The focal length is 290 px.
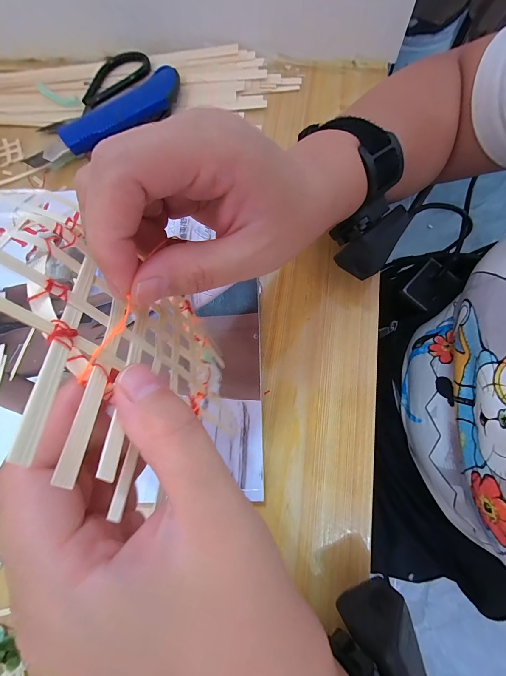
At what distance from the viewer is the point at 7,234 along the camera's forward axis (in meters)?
0.29

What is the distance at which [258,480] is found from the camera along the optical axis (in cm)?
20.2

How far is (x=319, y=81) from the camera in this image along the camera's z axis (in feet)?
1.06

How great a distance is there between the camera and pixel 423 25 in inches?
19.56

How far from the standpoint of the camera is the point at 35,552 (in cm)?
7.4

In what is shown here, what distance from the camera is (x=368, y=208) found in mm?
208

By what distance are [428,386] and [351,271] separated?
146 mm

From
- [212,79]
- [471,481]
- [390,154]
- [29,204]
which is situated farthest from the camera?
[212,79]

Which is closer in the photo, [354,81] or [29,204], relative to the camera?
[29,204]

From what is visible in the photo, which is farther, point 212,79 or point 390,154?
point 212,79

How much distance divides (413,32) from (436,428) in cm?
67.4

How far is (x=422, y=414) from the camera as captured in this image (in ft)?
0.91

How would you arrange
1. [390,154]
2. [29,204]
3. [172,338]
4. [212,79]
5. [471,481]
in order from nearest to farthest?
[172,338], [390,154], [471,481], [29,204], [212,79]

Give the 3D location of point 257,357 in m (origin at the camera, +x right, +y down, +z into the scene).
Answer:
(0.003, 0.016, 0.231)

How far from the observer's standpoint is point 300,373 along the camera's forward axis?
232mm

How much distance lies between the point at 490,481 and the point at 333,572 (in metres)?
0.12

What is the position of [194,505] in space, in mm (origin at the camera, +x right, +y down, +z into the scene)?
(-18, 52, 89)

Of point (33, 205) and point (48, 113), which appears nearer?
point (33, 205)

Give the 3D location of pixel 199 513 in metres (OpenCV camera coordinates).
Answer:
(-0.017, 0.054, 0.089)

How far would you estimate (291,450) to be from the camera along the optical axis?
216mm

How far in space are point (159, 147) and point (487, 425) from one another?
246mm

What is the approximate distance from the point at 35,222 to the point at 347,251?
0.30 meters

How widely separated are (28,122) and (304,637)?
0.51m
